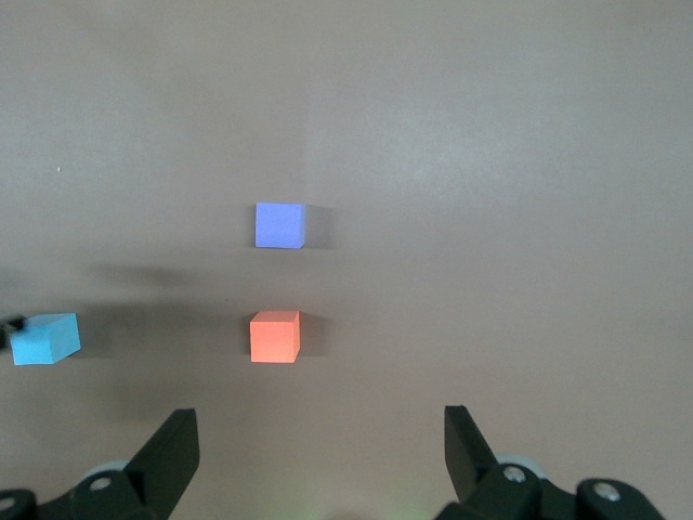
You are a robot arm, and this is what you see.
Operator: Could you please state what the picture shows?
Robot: The picture shows an orange block, a blue-violet block and a light blue block on a grayish surface, with black gripper fingers at the bottom.
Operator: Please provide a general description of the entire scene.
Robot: Three colored blocks rest on a plain grayish surface: a blue-violet one near the center, an orange one below it, and a light blue one at the left. A small dark object touches the light blue block at the left edge. The two black fingers of a gripper extend into view from the bottom.
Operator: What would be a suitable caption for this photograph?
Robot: Colored blocks on a plain gray surface, seen from above a black gripper.
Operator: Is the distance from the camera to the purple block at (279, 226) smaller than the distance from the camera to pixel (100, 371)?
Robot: Yep.
